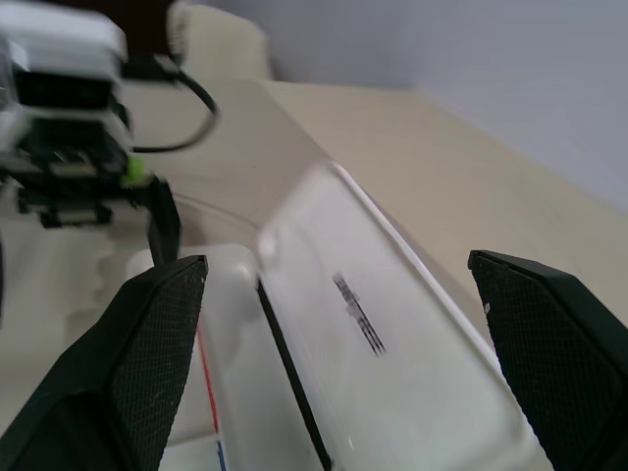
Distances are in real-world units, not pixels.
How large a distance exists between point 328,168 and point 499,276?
0.19m

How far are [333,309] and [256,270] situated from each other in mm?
91

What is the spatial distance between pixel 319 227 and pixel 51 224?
162mm

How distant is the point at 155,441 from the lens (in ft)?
0.22

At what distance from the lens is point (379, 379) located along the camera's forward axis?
198mm

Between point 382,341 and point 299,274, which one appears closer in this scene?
point 382,341

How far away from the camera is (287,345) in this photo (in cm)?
26.0

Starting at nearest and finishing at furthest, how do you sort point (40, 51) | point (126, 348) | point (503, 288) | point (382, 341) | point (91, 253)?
point (126, 348) < point (503, 288) < point (40, 51) < point (382, 341) < point (91, 253)

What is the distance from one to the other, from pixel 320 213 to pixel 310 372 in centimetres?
10.3

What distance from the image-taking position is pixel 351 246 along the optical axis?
23.4 centimetres

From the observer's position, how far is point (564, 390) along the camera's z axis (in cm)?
6.5

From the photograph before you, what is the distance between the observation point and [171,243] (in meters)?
0.21

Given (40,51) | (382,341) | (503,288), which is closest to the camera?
(503,288)

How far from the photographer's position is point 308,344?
0.25 meters

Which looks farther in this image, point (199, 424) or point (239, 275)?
point (239, 275)

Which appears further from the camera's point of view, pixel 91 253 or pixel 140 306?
pixel 91 253

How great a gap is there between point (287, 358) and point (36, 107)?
196 millimetres

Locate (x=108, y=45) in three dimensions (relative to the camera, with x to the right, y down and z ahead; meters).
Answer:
(-0.088, -0.084, 0.170)

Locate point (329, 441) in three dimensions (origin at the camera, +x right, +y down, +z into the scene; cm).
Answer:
(1.2, 11.5, 21.4)

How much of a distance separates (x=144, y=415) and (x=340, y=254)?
184 millimetres

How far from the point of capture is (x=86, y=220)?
232 millimetres

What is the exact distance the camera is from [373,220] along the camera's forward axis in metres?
0.23

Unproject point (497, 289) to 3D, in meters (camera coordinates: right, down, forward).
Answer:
(0.044, 0.013, 0.089)
